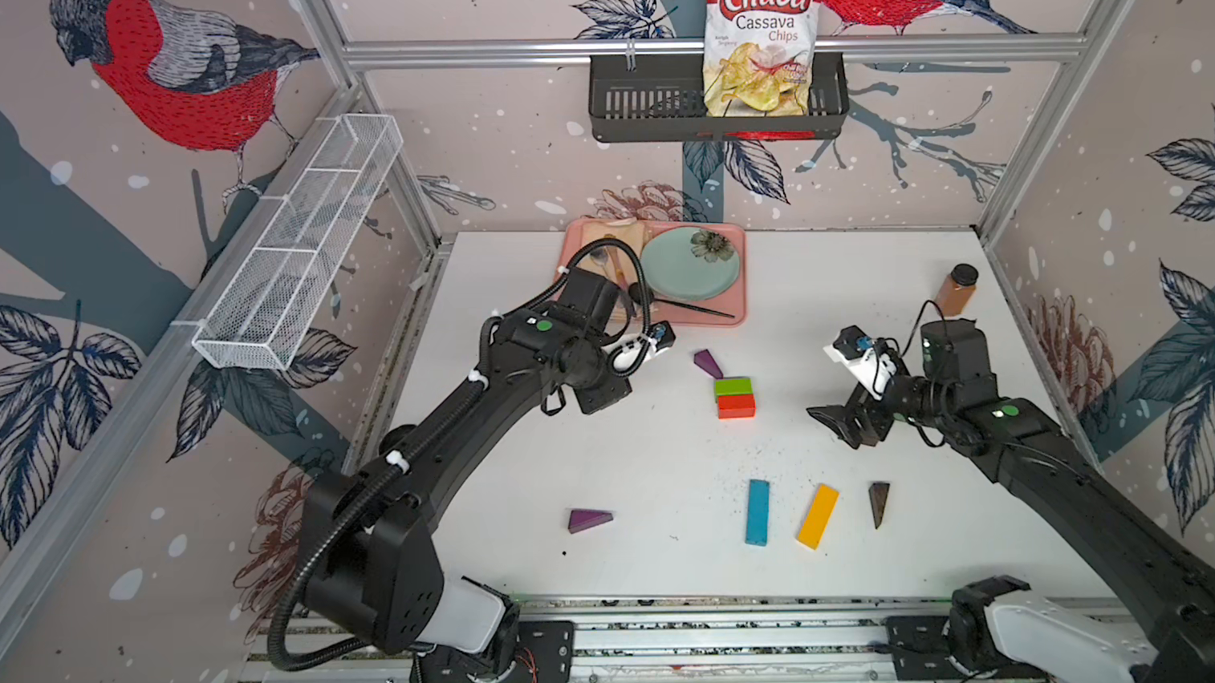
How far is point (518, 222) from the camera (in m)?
1.251
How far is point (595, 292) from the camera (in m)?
0.656
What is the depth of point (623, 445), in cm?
93.8
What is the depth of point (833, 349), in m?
0.709
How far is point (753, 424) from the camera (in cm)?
95.3
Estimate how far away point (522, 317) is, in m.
0.595
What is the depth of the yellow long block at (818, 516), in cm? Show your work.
Opposite edges: (806, 546), (830, 485)
Real span: about 9.7 cm
Span in the image = sqrt((830 - 806)^2 + (546 - 485)^2) = 66 px
Focal length: about 580 px
Distance = focal length * real span / span in the image = 580 * 9.7 / 66 = 85.2 cm
